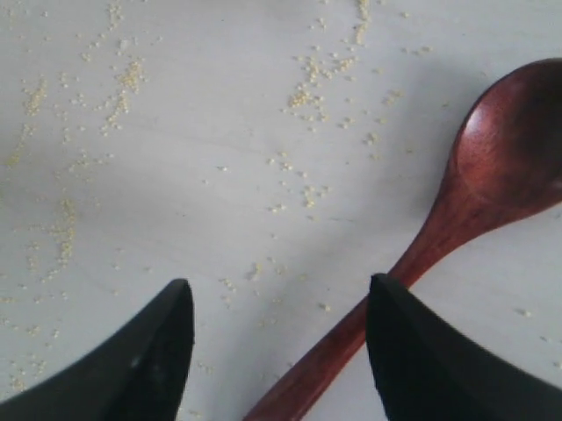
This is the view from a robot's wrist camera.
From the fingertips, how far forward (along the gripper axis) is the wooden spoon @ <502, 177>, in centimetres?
3.5
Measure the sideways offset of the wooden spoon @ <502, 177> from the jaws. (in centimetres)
right by 7.5
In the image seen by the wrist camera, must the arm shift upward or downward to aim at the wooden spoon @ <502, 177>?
up
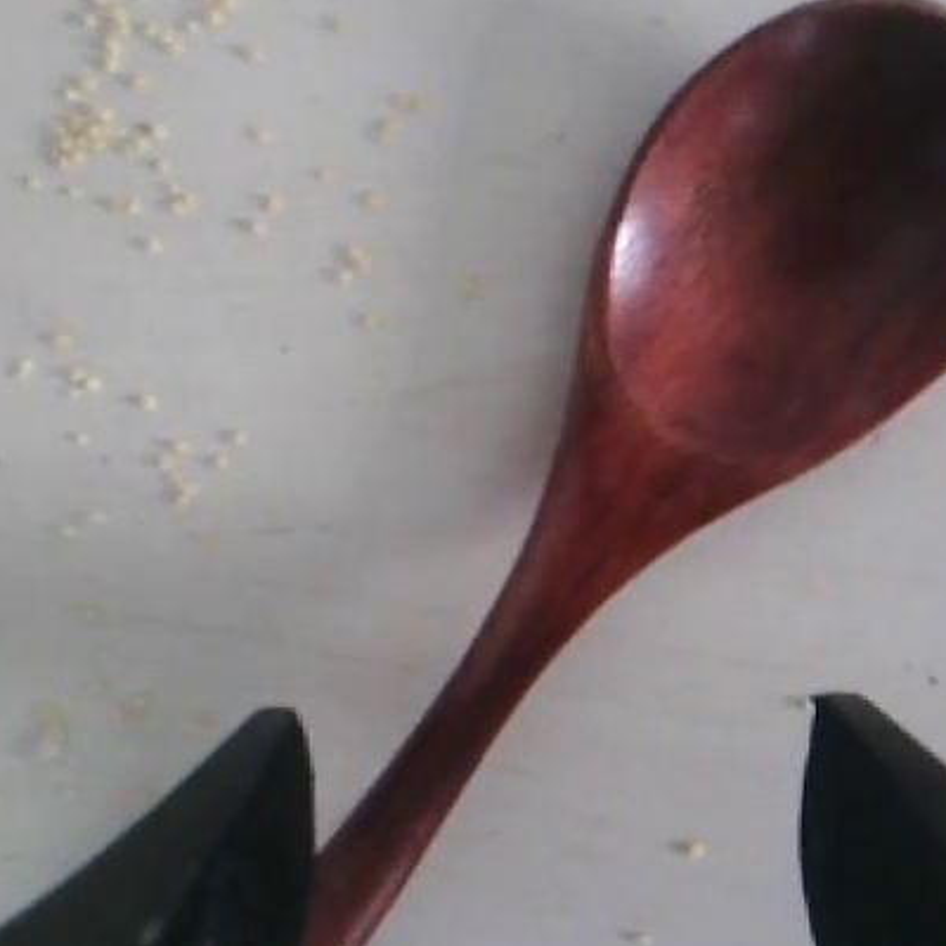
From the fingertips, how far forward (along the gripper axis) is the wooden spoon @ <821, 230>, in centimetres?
2.9
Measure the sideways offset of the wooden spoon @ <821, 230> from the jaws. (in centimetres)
right by 3.0
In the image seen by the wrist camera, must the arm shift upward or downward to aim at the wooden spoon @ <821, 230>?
up
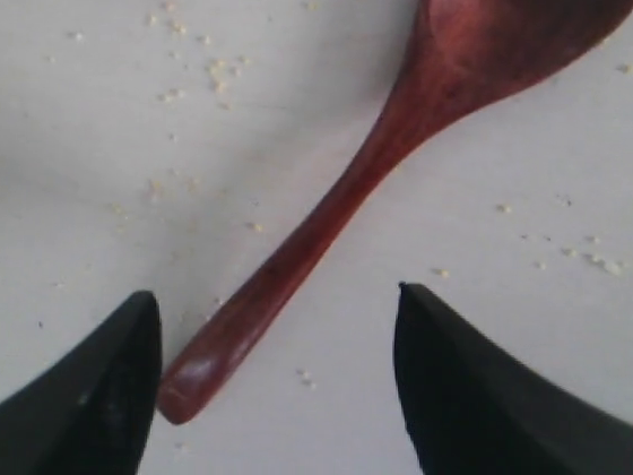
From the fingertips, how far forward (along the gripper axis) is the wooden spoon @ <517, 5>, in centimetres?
3.3
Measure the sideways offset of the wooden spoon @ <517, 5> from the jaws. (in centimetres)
right by 5.6
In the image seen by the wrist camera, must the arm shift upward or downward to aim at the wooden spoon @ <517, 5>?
up
